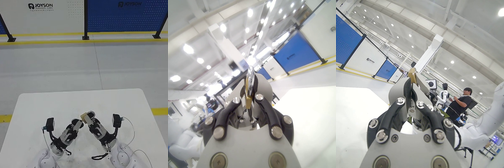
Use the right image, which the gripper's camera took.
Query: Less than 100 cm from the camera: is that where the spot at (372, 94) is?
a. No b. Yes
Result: b. Yes
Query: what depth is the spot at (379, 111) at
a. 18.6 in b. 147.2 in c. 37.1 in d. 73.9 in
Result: a. 18.6 in
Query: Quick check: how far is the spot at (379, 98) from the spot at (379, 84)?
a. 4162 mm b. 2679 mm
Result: b. 2679 mm
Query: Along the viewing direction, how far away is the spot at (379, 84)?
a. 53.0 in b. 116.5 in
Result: b. 116.5 in
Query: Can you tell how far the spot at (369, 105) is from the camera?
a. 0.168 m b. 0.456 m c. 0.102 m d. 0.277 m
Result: b. 0.456 m
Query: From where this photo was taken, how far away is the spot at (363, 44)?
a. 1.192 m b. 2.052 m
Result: b. 2.052 m
